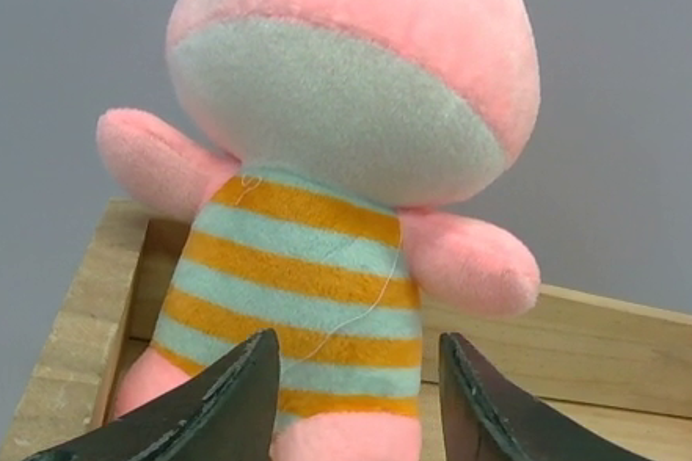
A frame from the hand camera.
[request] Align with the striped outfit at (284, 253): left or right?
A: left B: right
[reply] A
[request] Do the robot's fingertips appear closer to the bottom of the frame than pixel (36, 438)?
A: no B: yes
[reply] A
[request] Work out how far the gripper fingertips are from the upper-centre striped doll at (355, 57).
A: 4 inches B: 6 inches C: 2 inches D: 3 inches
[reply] D
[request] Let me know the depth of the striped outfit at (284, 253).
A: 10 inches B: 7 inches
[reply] B
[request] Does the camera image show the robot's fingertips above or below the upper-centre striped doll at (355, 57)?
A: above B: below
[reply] B
